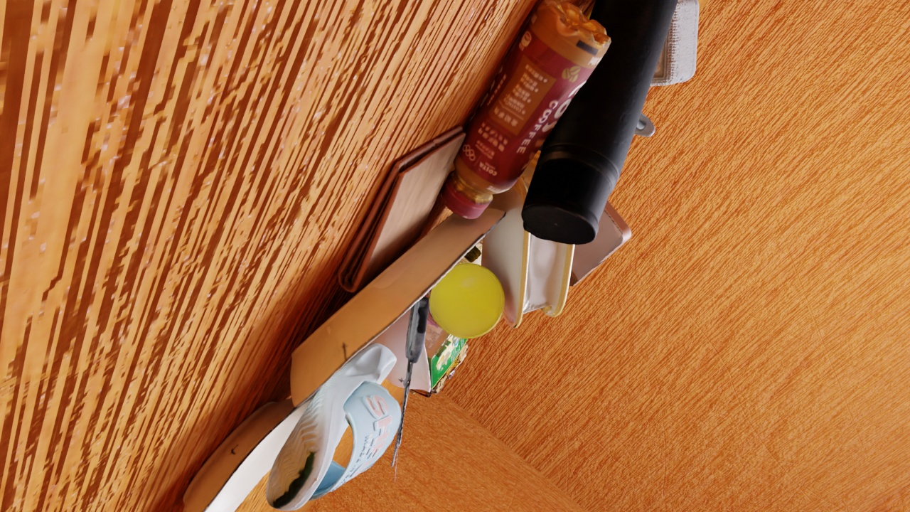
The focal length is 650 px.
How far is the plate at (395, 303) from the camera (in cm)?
55.5
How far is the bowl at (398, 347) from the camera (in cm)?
76.7
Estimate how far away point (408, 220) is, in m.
0.473
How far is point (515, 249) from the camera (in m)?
0.635
